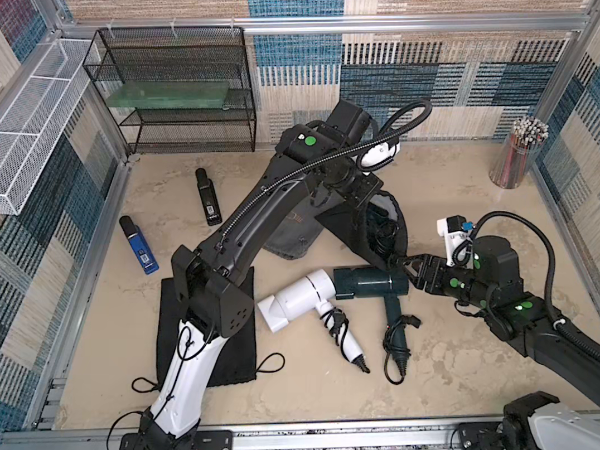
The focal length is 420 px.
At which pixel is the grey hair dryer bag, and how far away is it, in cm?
(291, 237), 102.8 cm
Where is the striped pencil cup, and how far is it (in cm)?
(509, 169), 108.0 cm
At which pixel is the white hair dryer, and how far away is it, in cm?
(296, 295), 88.9 cm
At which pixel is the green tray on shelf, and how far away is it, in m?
(140, 95), 1.006 m
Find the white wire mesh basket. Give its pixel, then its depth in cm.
(1, 174), 72.0 cm
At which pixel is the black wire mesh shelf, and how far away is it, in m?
(166, 89), 1.089 m
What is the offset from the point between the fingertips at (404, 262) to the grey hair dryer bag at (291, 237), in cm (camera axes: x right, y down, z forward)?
-23.3, -2.9, 18.4
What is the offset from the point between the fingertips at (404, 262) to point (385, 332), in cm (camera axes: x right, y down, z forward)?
-3.5, 14.4, 1.9
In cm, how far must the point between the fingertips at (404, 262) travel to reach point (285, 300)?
25.6
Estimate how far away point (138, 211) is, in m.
1.099
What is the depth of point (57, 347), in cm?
93.1
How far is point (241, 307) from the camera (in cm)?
56.1
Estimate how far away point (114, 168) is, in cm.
124.6
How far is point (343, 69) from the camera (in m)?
1.091
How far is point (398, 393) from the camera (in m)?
0.815
